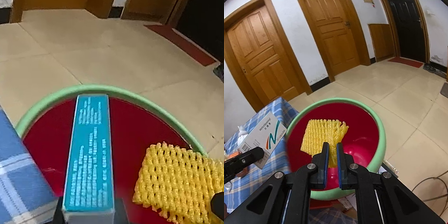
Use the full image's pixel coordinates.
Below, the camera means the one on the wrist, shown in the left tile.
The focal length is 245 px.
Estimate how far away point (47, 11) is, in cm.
182.1
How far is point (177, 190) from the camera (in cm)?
17.8
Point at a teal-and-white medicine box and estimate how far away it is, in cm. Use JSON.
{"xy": [90, 156], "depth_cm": 10.6}
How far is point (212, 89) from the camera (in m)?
1.75
